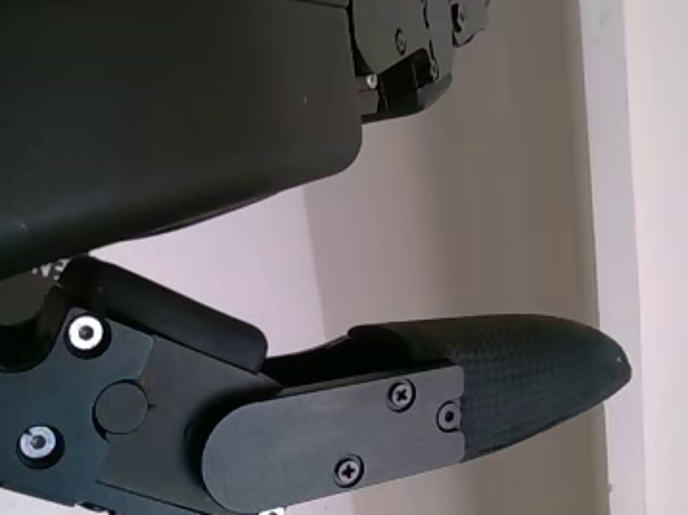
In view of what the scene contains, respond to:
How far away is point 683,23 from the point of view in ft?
1.319

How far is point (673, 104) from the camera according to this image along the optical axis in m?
0.411

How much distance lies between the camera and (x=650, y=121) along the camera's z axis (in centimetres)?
41.3

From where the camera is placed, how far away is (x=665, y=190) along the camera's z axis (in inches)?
16.55

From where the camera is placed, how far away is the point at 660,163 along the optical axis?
0.417m
